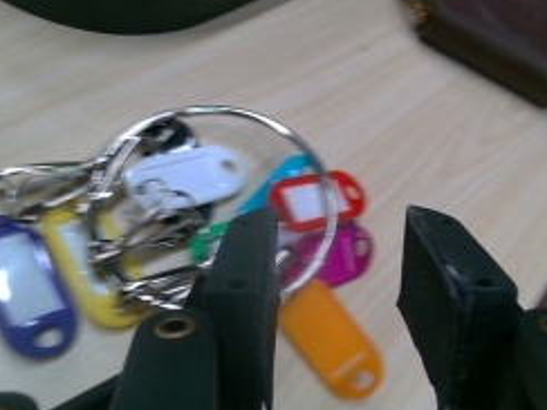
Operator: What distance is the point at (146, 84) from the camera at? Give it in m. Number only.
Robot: 0.203
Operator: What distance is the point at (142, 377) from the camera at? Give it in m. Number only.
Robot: 0.061
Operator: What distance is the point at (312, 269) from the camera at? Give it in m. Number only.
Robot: 0.175
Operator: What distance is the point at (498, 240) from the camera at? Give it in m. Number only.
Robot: 0.230
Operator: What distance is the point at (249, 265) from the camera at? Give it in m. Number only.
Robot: 0.082
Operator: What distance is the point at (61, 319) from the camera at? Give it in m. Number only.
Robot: 0.150
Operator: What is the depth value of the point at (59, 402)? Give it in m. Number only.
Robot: 0.143
